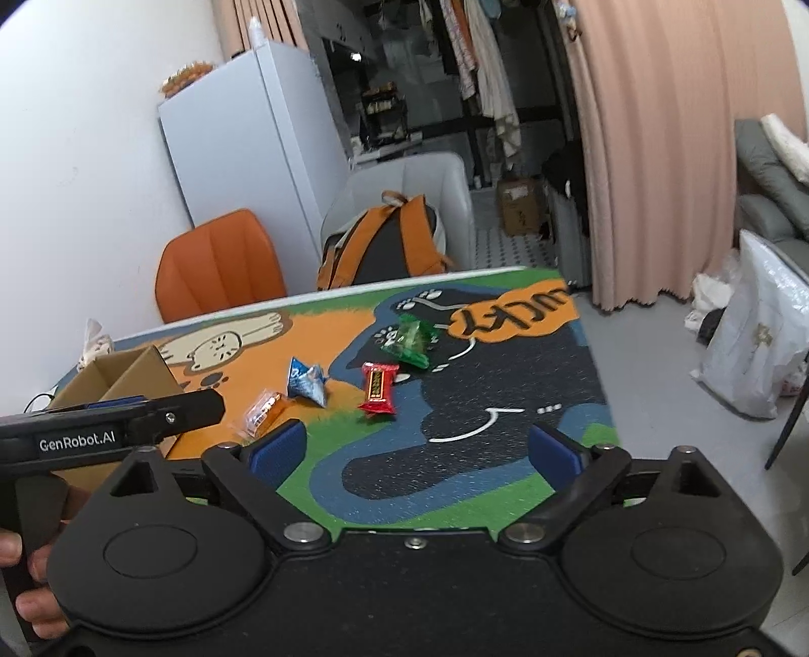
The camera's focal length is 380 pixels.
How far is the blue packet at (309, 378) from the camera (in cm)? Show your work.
True span: about 3.4 cm
Edges: (303, 398), (313, 365)
Apparent span = sqrt((313 - 303)^2 + (398 - 365)^2) = 34 px
Depth = focal length * true span / apparent span = 380 * 3.4 / 34 = 38.0 cm
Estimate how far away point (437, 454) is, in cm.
27.0
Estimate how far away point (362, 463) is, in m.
0.278
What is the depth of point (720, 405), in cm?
97.9
